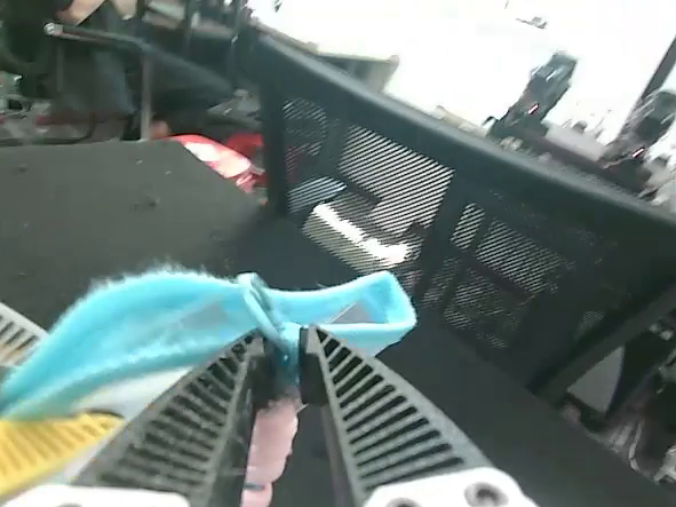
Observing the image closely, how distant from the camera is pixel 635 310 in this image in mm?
484

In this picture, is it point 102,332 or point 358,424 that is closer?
point 358,424

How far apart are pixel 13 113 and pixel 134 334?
2.211m

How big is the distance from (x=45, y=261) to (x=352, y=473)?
43.9cm

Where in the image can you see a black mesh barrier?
(478, 244)

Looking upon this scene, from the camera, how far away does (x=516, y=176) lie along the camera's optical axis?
1.579 ft

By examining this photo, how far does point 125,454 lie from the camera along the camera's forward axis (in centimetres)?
8.1

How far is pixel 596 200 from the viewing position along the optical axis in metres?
0.449

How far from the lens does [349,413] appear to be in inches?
3.76

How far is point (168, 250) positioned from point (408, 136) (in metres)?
0.264

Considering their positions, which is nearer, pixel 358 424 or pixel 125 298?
pixel 358 424

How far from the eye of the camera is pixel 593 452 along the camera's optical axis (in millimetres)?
426

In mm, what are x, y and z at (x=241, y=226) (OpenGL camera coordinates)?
(-107, 30, -572)

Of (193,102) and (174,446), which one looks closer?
(174,446)

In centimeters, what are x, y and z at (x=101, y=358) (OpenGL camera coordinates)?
(-6.6, -2.9, -14.3)

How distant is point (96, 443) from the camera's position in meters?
0.153

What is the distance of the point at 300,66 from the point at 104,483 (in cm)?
55.9

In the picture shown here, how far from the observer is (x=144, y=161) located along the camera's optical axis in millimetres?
634
